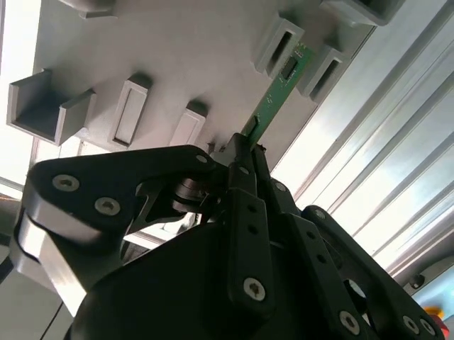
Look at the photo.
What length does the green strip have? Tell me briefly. Roughly 58 millimetres.
